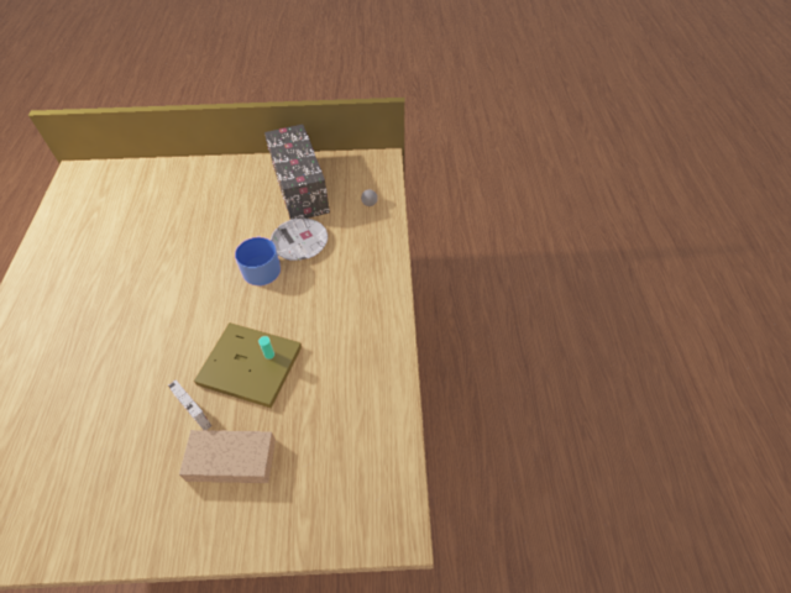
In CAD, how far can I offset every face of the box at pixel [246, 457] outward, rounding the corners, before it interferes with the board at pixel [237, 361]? roughly 6 cm
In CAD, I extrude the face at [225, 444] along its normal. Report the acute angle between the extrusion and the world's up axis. roughly 0°
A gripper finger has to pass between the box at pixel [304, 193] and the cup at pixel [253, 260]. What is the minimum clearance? roughly 12 cm
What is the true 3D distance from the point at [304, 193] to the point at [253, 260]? roughly 20 cm
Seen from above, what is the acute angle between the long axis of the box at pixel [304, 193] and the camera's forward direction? roughly 18°
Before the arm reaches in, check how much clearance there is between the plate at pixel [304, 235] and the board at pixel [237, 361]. roughly 20 cm
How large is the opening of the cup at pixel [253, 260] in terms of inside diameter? roughly 9 cm
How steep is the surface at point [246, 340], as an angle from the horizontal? roughly 1°
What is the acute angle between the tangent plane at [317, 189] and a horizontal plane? roughly 90°
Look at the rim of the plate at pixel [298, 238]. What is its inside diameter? roughly 13 cm
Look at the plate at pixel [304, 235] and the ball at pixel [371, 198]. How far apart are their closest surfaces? roughly 12 cm
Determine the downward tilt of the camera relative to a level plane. roughly 53°
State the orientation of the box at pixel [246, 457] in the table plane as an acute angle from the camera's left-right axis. roughly 1°
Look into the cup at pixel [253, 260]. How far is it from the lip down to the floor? roughly 6 cm
